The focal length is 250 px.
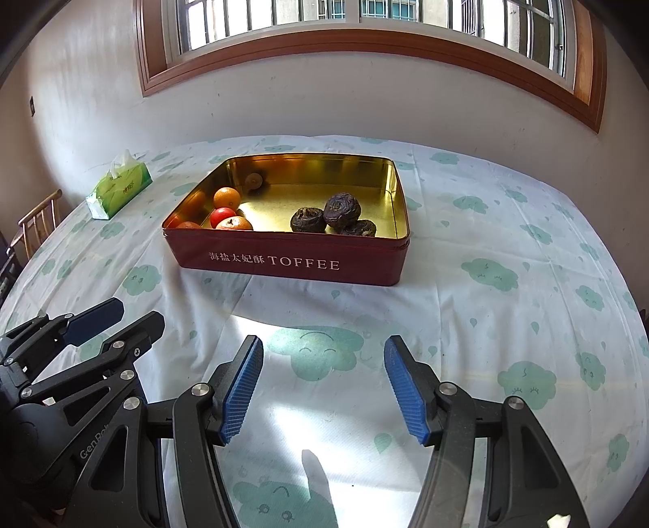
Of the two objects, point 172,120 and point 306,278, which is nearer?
point 306,278

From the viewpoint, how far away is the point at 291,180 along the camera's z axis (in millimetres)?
343

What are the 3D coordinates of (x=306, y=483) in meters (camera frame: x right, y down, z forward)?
(-0.011, 0.127, 0.113)

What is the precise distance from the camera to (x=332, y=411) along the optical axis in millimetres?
147

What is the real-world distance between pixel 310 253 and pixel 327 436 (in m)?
0.137

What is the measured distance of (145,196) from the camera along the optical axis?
379mm

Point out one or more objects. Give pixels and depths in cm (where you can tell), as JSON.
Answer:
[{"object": "small brown fruit", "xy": [254, 180], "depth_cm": 34.1}, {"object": "red TOFFEE tin", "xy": [292, 264], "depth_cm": 21.4}, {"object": "orange-yellow fruit", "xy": [234, 223]}, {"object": "green tissue box", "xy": [120, 191], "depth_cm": 34.3}]

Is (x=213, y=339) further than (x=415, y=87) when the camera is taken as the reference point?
No

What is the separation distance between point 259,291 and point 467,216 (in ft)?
0.918

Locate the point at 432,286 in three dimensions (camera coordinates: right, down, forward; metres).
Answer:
(0.101, 0.010, 0.215)

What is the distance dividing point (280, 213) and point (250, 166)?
0.335 feet

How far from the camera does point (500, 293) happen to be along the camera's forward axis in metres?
0.204

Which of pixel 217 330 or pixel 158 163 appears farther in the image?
pixel 158 163

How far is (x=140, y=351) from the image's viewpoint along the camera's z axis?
10.9 cm

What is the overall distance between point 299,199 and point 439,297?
214 mm

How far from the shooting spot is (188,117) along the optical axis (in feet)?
2.140

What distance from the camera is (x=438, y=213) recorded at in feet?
0.972

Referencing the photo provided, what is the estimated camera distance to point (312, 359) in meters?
0.174
